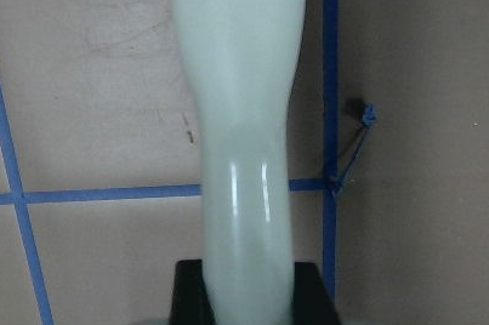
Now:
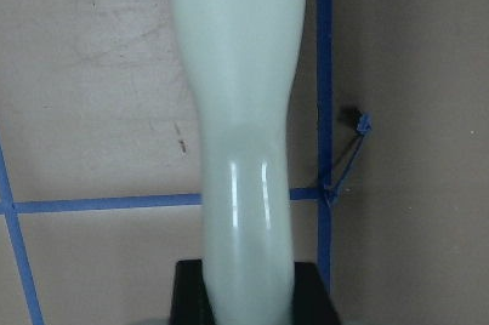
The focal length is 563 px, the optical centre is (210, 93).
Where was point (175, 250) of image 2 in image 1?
[182, 241]
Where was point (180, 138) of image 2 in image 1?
[188, 129]
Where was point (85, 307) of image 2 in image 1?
[92, 298]
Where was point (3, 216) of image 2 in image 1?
[12, 206]
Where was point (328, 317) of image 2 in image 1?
on the gripper
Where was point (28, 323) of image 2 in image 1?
[35, 314]
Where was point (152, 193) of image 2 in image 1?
[159, 184]
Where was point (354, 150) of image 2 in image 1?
[359, 142]
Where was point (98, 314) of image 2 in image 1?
[105, 305]
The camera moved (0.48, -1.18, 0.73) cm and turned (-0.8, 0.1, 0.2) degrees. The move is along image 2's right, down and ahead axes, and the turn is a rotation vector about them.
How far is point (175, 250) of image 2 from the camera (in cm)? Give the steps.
Same point in image 1: (182, 241)
Lens distortion: small
Without the rotation = (182, 241) rotated by (0.8, -0.1, -0.2) degrees = (182, 233)
Shift in y = 233 - 250 = -17 px
Pixels from centre = 233 - 93 = 140 px
Depth = (focal length × move down - pixels from centre × move ahead) / shift = (563 × (-1.18) - 140 × 0.73) / (-17) = (-664.34 - 102.2) / (-17) = -766.54 / (-17) = 45.1 cm
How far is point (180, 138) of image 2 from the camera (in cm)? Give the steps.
Same point in image 1: (188, 129)
Lens distortion: small
Without the rotation = (188, 129) rotated by (0.8, -0.1, -0.2) degrees = (187, 121)
Shift in y = 121 - 138 = -17 px
Pixels from centre = 121 - 93 = 28 px
Depth = (focal length × move down - pixels from centre × move ahead) / shift = (563 × (-1.18) - 28 × 0.73) / (-17) = (-664.34 - 20.44) / (-17) = -684.78 / (-17) = 40.3 cm
